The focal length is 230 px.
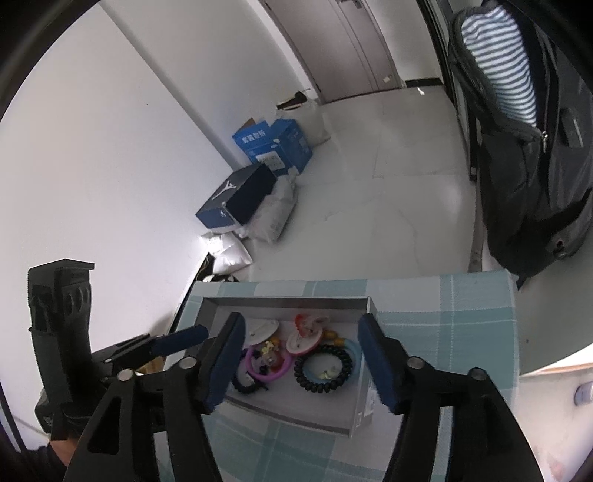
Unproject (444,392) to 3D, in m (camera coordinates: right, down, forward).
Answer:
(0.048, 0.046, 0.057)

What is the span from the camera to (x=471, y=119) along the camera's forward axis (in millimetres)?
490

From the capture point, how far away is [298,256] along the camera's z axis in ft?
2.947

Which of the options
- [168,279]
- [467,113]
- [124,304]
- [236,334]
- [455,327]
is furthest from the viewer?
[168,279]

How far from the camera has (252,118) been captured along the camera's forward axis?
1.287m

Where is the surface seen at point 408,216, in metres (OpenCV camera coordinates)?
(0.385, -0.149, 0.765)

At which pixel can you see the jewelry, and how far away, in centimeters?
(322, 366), 19.1 centimeters

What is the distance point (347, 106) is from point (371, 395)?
2.082 meters

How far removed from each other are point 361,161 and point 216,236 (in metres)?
0.814

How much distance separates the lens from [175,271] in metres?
0.949

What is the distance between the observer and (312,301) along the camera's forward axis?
0.575 ft

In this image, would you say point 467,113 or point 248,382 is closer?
point 248,382

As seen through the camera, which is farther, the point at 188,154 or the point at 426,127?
the point at 426,127

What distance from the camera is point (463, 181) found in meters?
0.717

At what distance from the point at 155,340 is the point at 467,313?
0.925 ft

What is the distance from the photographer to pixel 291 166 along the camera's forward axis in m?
1.213

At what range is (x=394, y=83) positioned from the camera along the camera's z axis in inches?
59.31

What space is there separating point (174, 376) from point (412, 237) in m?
0.777
